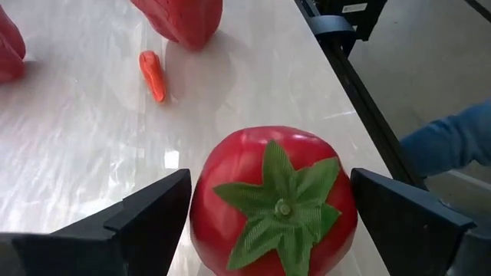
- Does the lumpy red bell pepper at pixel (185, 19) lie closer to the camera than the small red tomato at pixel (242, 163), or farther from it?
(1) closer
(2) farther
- 2
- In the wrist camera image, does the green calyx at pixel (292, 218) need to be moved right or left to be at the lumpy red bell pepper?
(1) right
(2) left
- 2
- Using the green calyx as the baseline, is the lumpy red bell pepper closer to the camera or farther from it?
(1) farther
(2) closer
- 1
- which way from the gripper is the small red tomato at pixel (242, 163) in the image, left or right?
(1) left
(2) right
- 1
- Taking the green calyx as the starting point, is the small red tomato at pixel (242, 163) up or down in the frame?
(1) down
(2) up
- 2
